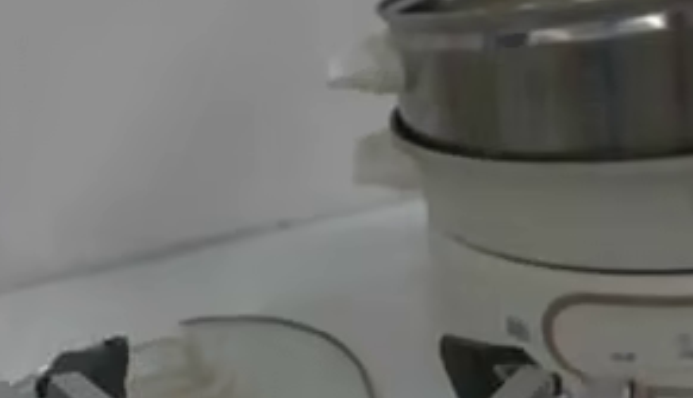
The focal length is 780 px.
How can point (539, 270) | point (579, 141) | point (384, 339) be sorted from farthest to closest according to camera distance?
1. point (384, 339)
2. point (539, 270)
3. point (579, 141)

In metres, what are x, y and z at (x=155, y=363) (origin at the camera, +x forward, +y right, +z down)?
(0.492, -0.123, 0.105)

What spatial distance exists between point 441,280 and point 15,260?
46.5 centimetres

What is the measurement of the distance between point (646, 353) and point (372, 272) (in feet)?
0.925

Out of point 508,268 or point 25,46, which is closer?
point 508,268

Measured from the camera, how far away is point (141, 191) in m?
0.745

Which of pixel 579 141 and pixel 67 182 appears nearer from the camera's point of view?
pixel 579 141

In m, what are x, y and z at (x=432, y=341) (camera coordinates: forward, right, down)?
(0.530, 0.054, 0.093)

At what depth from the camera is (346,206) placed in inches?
30.75

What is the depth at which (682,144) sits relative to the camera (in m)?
0.351

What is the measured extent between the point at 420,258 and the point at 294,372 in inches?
6.97

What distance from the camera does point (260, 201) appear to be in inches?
30.19

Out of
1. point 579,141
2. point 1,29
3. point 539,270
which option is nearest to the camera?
point 579,141

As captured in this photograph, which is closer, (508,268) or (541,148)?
(541,148)

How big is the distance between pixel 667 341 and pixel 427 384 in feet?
0.498

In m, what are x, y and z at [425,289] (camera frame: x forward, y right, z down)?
(0.601, 0.056, 0.067)

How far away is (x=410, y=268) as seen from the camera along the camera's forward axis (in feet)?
2.101

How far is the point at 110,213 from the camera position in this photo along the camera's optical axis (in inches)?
29.39

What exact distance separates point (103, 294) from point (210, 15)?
0.901ft

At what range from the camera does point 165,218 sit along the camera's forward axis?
75.7cm

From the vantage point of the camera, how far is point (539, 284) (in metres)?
0.408

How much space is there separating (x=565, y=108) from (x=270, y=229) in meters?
0.451

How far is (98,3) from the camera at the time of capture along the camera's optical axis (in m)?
0.688
